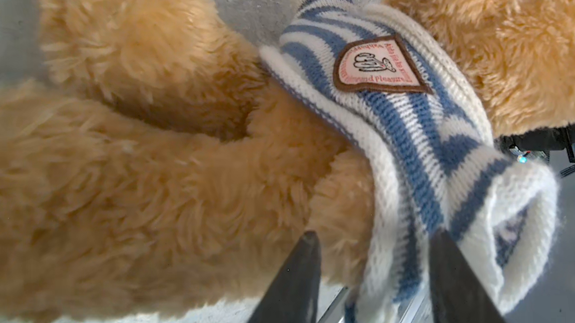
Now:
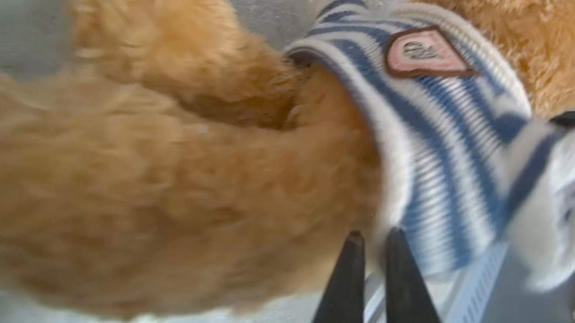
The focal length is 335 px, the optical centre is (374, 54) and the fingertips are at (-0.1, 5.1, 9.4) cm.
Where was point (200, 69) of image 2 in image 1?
[165, 72]
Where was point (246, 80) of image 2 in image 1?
[213, 84]
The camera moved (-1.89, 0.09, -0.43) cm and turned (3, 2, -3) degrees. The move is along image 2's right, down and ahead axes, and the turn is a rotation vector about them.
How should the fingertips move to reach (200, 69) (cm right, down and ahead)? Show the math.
In image 1: (165, 72)
Lens distortion: small
Without the rotation = (165, 72) rotated by (-3, -2, 3) degrees = (146, 79)
Parallax in x = 146 - 200 = -54 px
Pixels from centre = 146 - 374 = -228 px
Depth = (focal length * move right - pixels from centre * move ahead) / parallax = (335 * (-1.89) - (-228) * (-0.43)) / (-54) = (-633.15 - 98.04) / (-54) = -731.19 / (-54) = 13.5 cm
Right of the camera = (x - centre x) * depth / focal length = (200 - 374) * 13.5 / 335 = -7.0 cm
Down from the camera = (y - centre y) * depth / focal length = (69 - 54) * 13.5 / 335 = 0.6 cm
From the fingertips = (right, down, depth) - fingertips = (-7.0, 0.6, 13.5) - (-0.1, 5.1, 9.4) = (-6.9, -4.5, 4.1) cm
Would the fingertips close on that exact spot? no
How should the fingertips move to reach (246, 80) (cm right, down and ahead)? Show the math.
In image 1: (213, 84)
Lens distortion: small
Without the rotation = (213, 84) rotated by (-3, -2, 3) degrees = (196, 93)
Parallax in x = 196 - 246 = -50 px
Pixels from centre = 196 - 374 = -178 px
Depth = (focal length * move right - pixels from centre * move ahead) / parallax = (335 * (-1.89) - (-178) * (-0.43)) / (-50) = (-633.15 - 76.54) / (-50) = -709.69 / (-50) = 14.2 cm
Right of the camera = (x - centre x) * depth / focal length = (246 - 374) * 14.2 / 335 = -5.4 cm
Down from the camera = (y - centre y) * depth / focal length = (80 - 54) * 14.2 / 335 = 1.1 cm
From the fingertips = (right, down, depth) - fingertips = (-5.4, 1.1, 14.2) - (-0.1, 5.1, 9.4) = (-5.3, -4.0, 4.8) cm
Would the fingertips close on that exact spot? no
